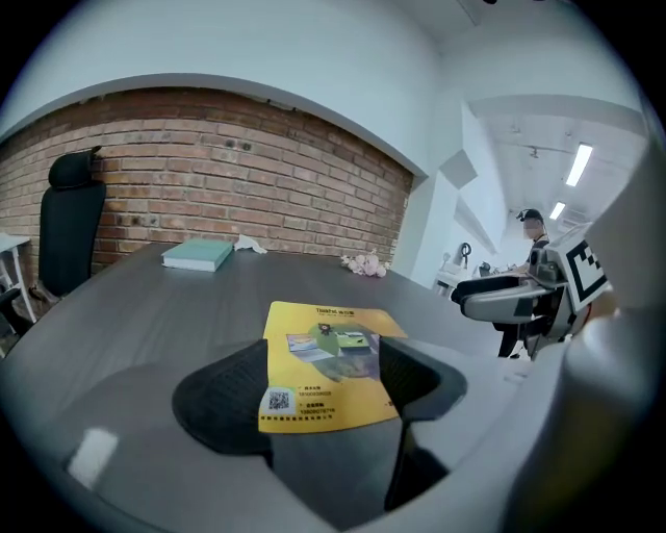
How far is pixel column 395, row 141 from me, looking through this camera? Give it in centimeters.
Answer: I'd estimate 69.0 centimeters.
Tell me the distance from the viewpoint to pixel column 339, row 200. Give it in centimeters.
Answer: Looks like 80.6 centimeters.
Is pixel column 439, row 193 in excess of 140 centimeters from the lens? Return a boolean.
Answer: False
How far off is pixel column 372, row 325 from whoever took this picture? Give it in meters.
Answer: About 0.323 meters from the camera.
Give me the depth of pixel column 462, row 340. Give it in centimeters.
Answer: Looks like 31.2 centimeters.
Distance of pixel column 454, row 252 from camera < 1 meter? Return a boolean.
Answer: False
